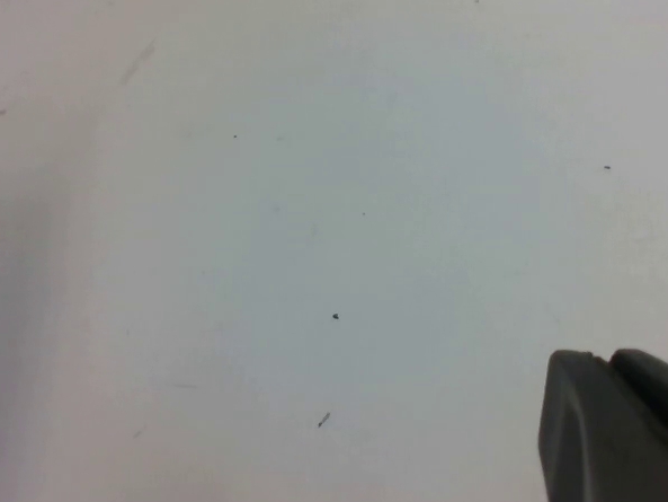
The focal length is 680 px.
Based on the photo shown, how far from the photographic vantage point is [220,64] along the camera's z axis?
451 millimetres

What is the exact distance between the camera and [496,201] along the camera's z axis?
0.340 meters

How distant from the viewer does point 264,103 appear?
420 mm

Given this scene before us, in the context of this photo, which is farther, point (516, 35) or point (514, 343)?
point (516, 35)

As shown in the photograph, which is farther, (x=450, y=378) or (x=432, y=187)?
(x=432, y=187)

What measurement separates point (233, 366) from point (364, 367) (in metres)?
0.058

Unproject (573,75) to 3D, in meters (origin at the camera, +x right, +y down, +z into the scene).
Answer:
(0.136, -0.100, 0.391)

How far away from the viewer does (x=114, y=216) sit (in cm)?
38.4

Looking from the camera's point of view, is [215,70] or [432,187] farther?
[215,70]

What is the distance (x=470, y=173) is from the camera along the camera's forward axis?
356mm

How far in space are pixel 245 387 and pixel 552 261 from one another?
0.485 feet

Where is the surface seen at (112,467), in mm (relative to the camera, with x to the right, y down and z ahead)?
(-90, 88, 282)

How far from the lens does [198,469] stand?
27.2 cm

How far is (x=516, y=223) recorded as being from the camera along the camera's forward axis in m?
0.328

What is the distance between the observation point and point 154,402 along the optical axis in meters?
0.298

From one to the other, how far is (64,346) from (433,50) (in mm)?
272

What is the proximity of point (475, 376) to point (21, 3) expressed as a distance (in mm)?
464

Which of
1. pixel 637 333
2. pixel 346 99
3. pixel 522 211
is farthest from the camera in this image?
pixel 346 99

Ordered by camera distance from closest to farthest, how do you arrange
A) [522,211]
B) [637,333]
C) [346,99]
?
[637,333] < [522,211] < [346,99]

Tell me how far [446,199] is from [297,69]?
0.488 feet

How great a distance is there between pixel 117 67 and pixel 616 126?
0.320 m

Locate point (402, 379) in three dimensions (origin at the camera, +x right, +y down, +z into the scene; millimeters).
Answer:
(29, 53, 284)

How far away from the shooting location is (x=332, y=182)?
367 mm
